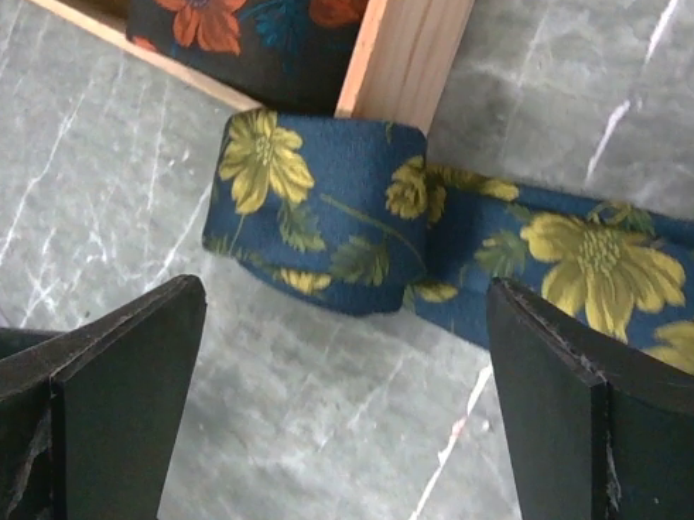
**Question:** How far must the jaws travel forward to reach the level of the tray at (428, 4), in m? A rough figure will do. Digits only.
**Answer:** 0.10

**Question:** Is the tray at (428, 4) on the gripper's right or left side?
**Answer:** right

